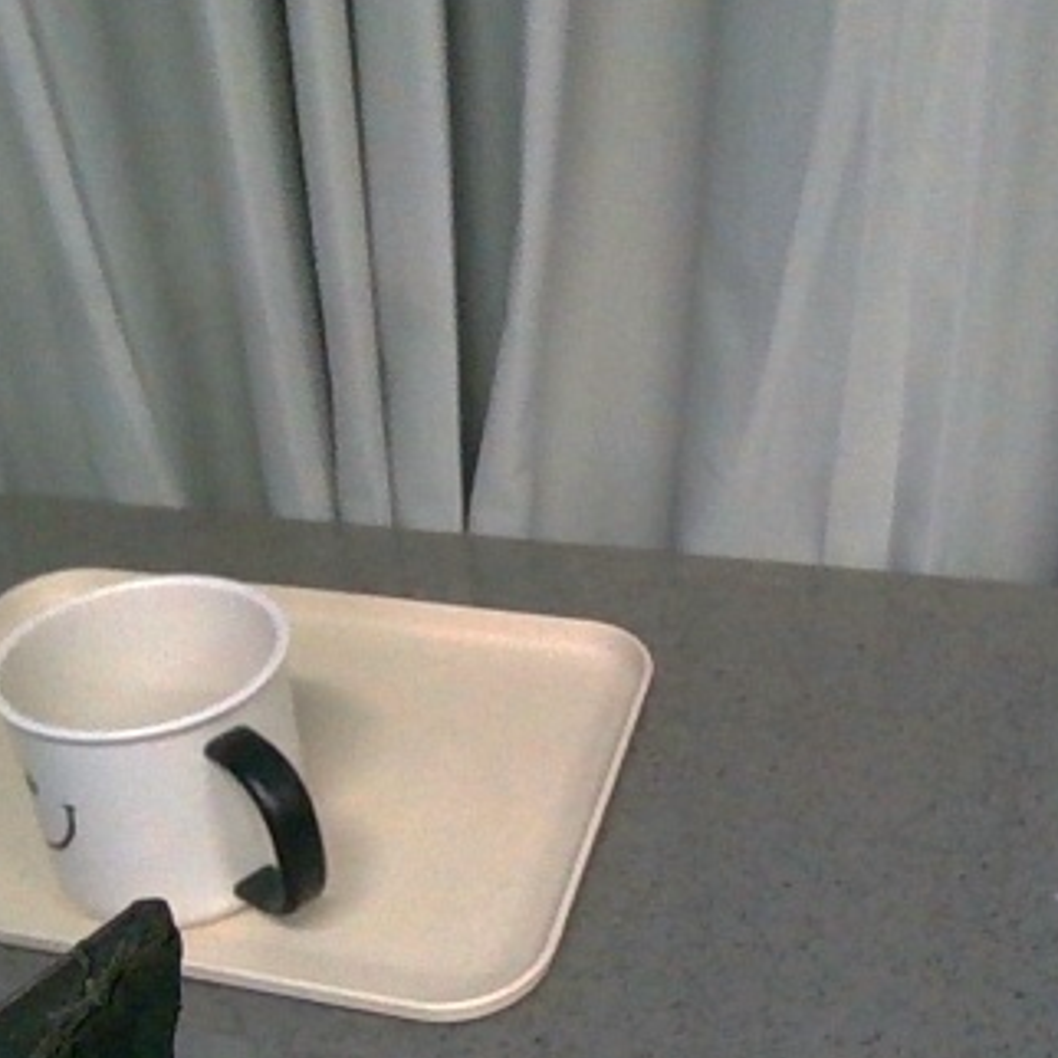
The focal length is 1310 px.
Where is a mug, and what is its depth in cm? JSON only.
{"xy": [149, 744], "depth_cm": 38.3}
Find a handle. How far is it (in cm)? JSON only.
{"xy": [274, 819], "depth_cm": 39.3}
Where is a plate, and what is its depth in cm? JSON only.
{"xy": [484, 803], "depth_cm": 49.3}
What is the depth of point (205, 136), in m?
0.59
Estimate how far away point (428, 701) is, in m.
0.55
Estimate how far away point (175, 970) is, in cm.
10.0
